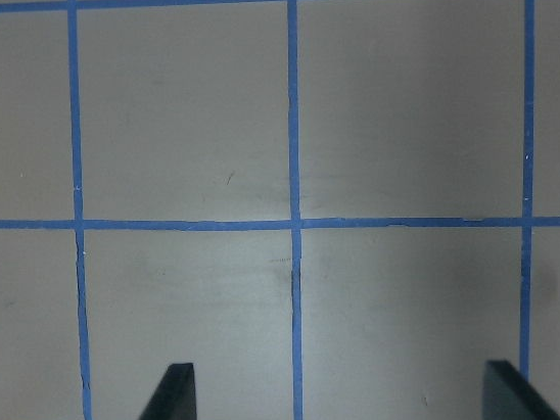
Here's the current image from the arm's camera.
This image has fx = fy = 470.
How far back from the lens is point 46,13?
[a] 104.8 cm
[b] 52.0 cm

[b]

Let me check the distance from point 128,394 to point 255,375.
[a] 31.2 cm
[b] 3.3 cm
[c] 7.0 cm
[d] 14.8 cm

[d]

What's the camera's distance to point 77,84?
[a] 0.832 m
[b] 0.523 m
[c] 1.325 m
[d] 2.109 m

[b]

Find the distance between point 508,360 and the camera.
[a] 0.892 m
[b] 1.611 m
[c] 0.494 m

[c]

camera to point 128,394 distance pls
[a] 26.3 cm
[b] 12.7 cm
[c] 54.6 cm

[c]

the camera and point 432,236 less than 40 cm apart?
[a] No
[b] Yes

[a]

